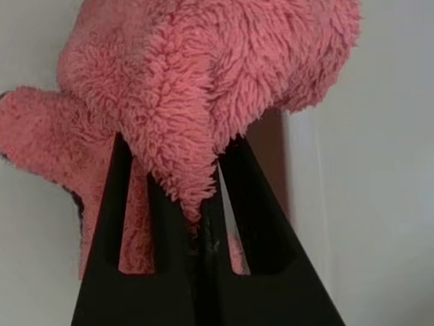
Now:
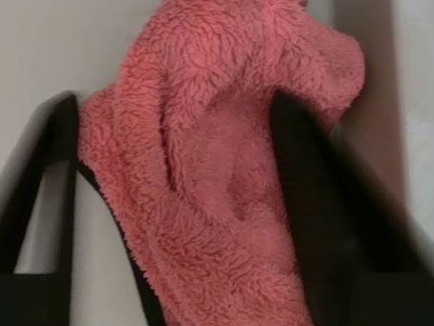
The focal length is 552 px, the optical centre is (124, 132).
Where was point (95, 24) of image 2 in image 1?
[0, 46]
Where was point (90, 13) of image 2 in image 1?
out of view
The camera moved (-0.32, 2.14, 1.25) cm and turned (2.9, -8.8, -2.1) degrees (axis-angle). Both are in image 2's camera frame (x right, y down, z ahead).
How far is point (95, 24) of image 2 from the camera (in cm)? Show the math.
Same point in image 1: (0, 46)
Lens distortion: small
Corrected for the turn = (0, 46) rotated by (-2.9, 8.8, 2.1) degrees = (90, 73)
Disparity in y = 73 − 24 = 49 px
Pixels from centre = 73 − 132 = -59 px
Depth = (focal length × move down − pixels from centre × move ahead) ÷ disparity = (552 × 2.14 − (-59) × 1.25) ÷ 49 = (1181.28 − (-73.75)) ÷ 49 = 1255.03 ÷ 49 = 25.6 cm
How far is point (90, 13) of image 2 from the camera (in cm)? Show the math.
Same point in image 1: out of view, so can't triangulate
Depth ≈ 25.7 cm
